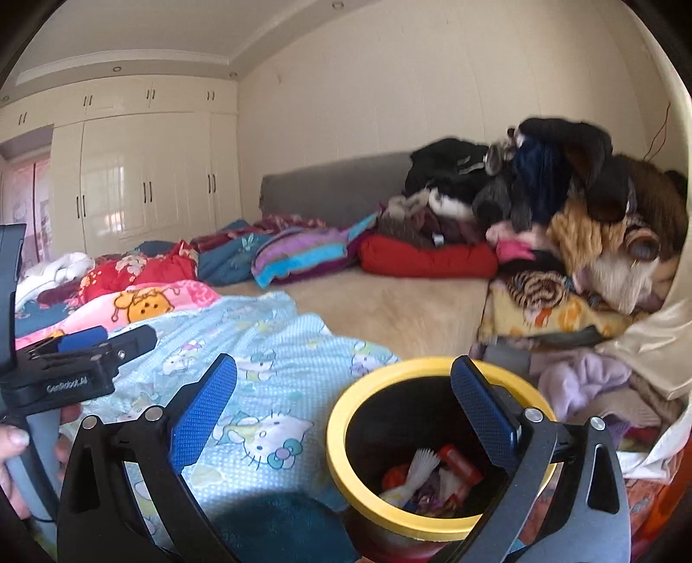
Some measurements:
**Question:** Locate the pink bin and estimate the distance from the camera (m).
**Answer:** I can't tell, because I don't see any pink bin.

**Question:** Locate the collected trash and estimate the distance from the camera (m).
**Answer:** <428, 477>, 0.344 meters

